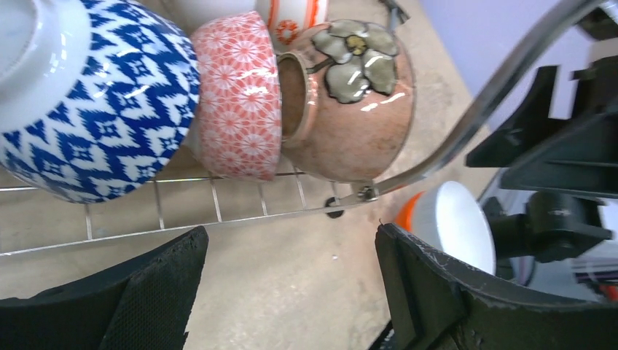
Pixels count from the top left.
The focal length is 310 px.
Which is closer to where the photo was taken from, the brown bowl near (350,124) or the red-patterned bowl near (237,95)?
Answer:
I'd say the red-patterned bowl.
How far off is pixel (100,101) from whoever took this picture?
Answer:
It's about 12.9 cm away.
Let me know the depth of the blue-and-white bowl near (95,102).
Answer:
That's 12.8 cm.
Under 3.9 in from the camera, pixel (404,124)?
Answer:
No
